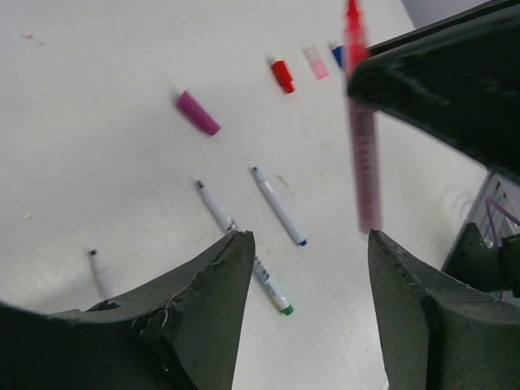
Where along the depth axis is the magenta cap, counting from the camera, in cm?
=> 29.4
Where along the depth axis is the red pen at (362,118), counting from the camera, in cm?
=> 14.0
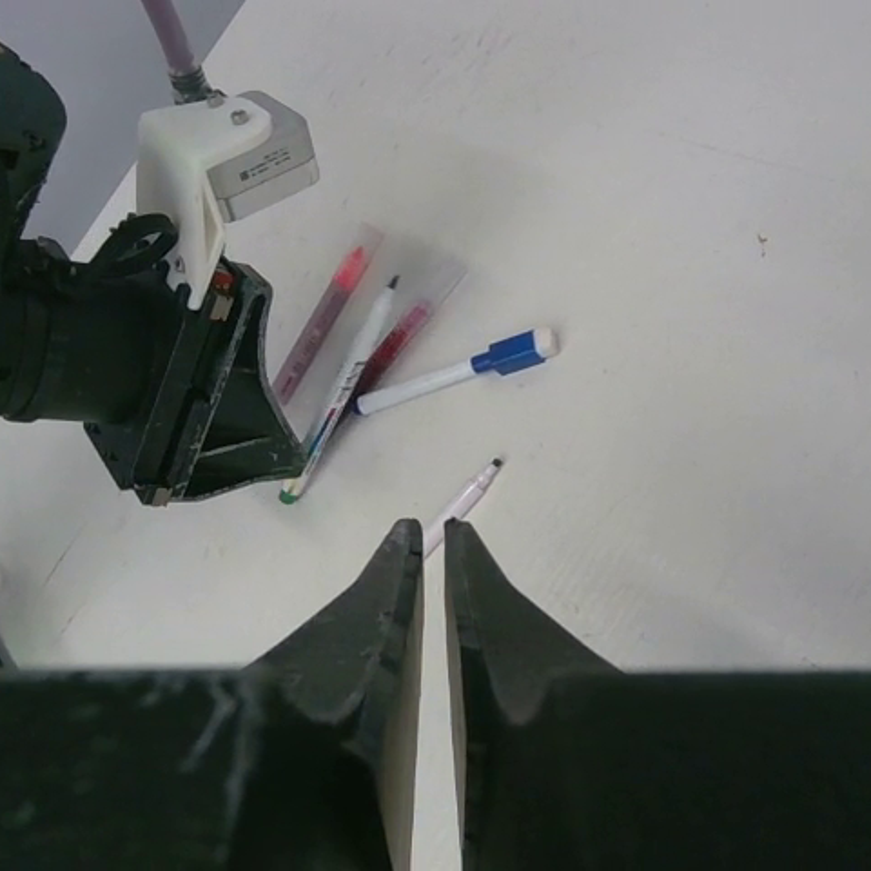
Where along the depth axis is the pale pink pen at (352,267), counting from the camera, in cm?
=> 44.4
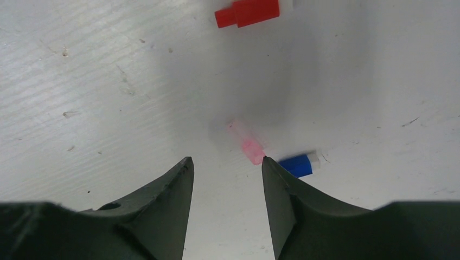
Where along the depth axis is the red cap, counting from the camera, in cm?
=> 12.4
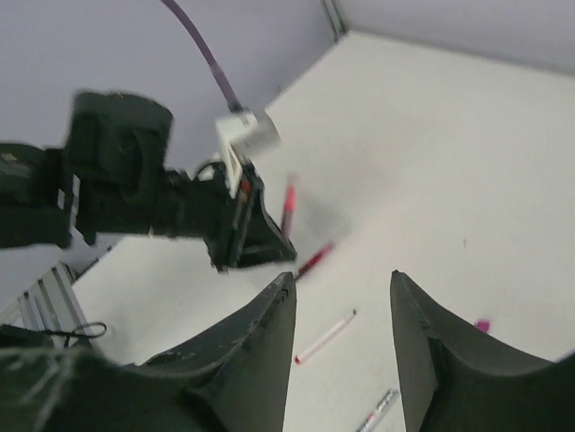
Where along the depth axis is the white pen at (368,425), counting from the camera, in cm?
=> 39.0
